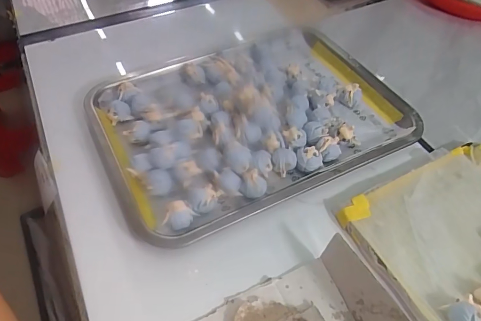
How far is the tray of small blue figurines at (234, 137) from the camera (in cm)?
44.8
